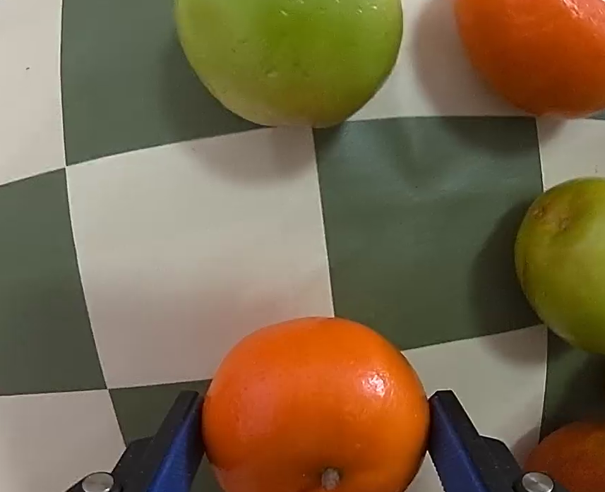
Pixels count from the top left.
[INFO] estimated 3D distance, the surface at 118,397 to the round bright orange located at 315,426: 7 centimetres
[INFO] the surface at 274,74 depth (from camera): 8 centimetres
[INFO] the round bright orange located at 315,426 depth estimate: 8 centimetres
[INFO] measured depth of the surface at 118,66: 11 centimetres
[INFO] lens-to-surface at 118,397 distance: 12 centimetres
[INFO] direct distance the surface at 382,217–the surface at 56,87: 10 centimetres
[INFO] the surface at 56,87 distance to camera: 11 centimetres
